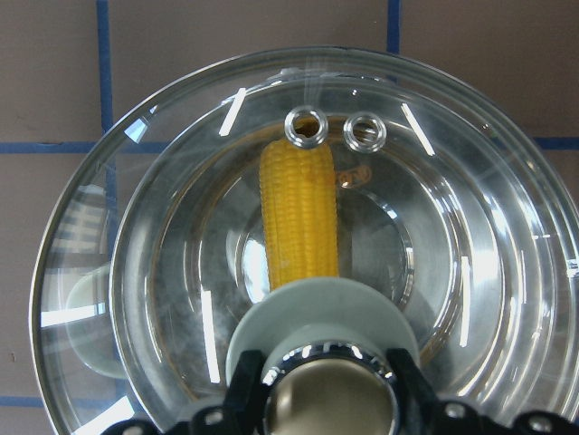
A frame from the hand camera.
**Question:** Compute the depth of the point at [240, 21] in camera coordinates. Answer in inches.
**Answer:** Approx. 13.5 inches

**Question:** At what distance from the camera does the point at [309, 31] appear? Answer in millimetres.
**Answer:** Approx. 341 millimetres

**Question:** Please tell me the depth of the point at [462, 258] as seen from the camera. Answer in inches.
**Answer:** Approx. 10.1 inches

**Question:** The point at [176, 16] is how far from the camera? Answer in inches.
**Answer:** Approx. 13.7 inches

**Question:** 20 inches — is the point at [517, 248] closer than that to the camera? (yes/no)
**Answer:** Yes

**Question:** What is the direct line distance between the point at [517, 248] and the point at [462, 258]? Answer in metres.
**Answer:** Approx. 0.038 metres

